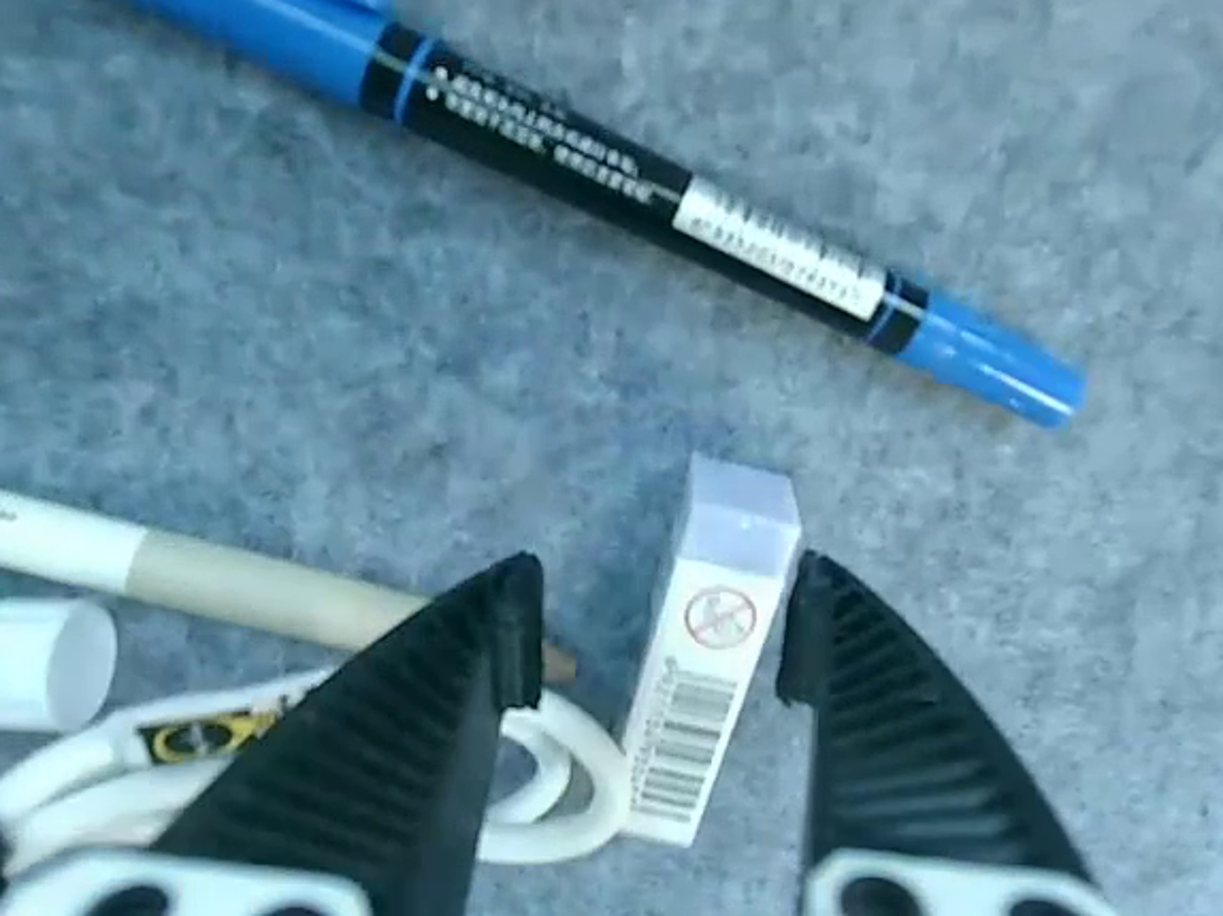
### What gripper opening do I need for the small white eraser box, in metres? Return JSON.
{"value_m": 0.016}

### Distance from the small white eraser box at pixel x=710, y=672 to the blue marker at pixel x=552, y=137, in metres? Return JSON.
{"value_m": 0.077}

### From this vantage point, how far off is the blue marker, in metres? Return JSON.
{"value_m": 0.119}

